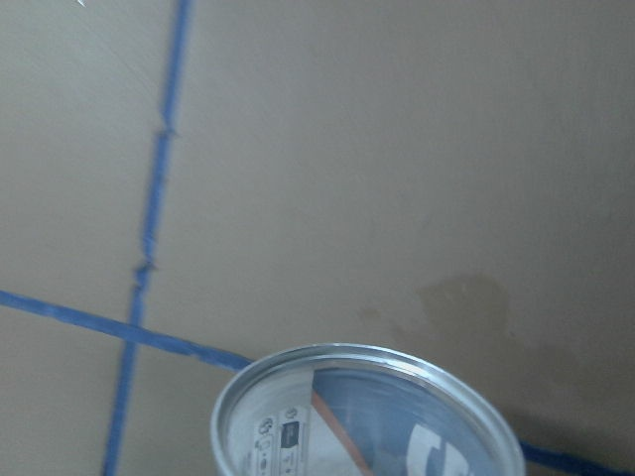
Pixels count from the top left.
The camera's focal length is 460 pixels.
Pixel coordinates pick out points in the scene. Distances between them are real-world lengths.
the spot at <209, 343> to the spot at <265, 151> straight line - 12 cm
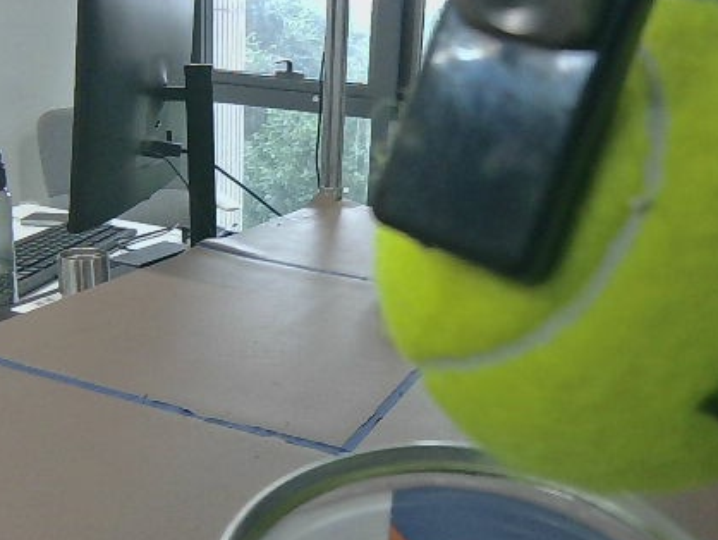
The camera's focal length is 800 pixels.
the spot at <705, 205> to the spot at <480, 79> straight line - 3 cm
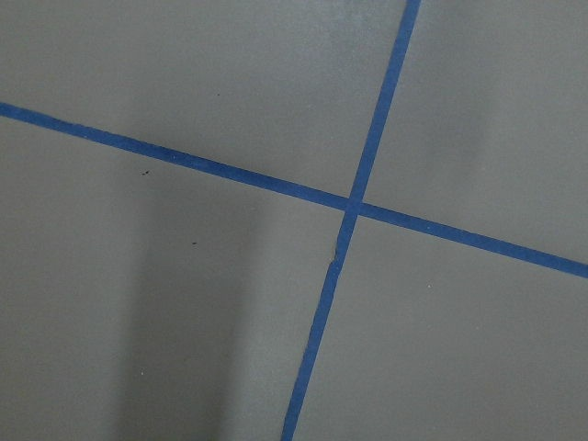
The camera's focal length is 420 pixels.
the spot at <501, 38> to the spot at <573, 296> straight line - 20 cm
